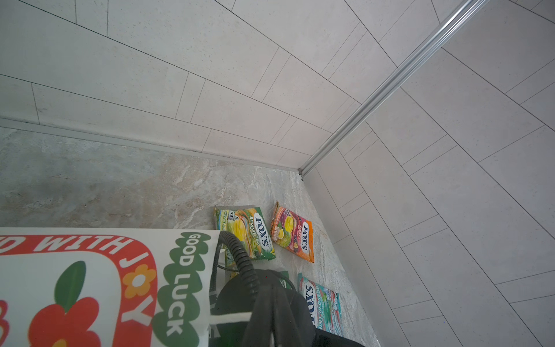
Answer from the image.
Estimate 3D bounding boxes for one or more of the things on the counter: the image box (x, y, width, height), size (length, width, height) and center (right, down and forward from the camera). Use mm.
orange candy bag: [271, 202, 43, 61]; [154, 101, 39]; [44, 171, 568] mm

